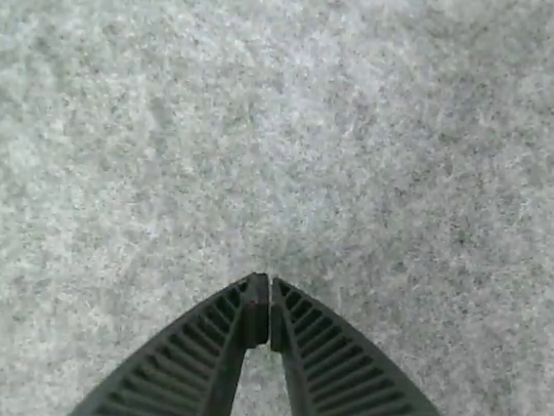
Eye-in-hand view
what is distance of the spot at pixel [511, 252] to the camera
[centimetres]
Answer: 13.7 centimetres from the camera.
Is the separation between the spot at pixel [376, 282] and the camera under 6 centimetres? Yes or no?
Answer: no
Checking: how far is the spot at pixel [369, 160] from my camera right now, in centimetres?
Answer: Close to 14.1 centimetres.
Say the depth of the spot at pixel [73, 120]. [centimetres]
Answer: That's 14.4 centimetres.
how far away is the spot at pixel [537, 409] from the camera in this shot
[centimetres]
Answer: Depth: 13.3 centimetres.
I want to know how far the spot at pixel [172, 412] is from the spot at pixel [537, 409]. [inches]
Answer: approx 4.4 inches
